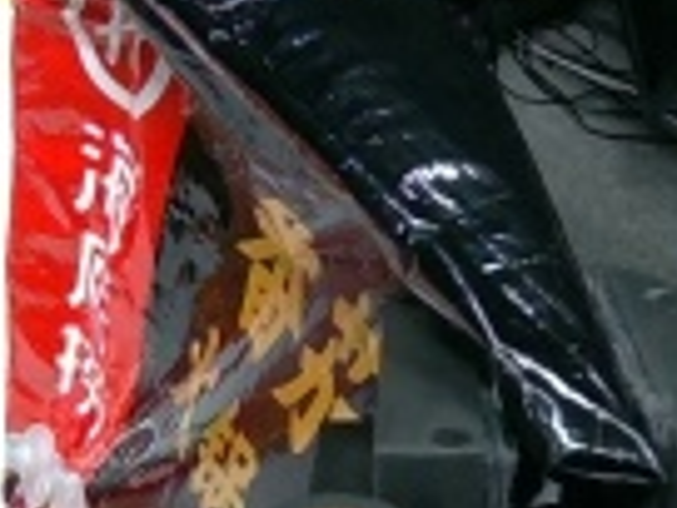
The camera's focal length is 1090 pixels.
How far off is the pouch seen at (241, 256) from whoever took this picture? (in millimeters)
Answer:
137 mm
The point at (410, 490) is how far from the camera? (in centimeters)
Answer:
7 cm
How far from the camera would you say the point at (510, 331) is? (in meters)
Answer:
0.08 m
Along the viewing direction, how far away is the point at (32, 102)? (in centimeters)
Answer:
19 cm
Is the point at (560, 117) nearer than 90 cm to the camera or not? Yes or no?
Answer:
no
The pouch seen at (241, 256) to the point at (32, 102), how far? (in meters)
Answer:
0.07 m
